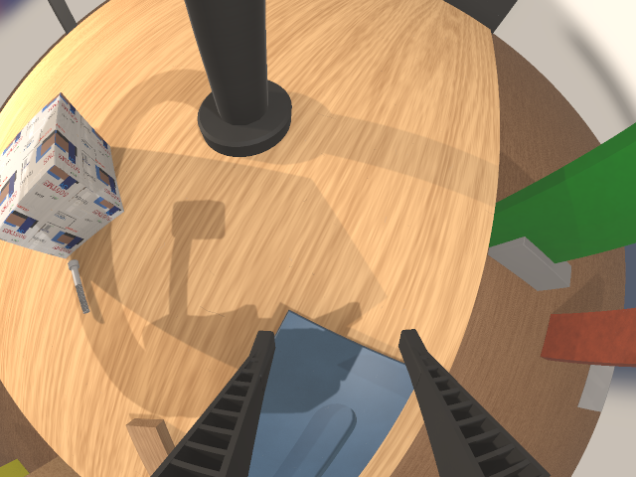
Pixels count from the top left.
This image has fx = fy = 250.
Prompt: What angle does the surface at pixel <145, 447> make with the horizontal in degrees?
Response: ~0°.

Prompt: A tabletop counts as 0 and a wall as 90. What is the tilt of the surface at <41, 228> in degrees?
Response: ~90°.

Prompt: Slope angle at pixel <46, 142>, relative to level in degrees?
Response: ~0°.

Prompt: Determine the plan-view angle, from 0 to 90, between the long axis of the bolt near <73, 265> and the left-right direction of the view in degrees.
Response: ~59°.

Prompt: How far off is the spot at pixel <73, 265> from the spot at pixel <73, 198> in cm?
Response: ~8 cm.

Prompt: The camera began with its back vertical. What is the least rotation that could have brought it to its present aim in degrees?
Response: ~75°.

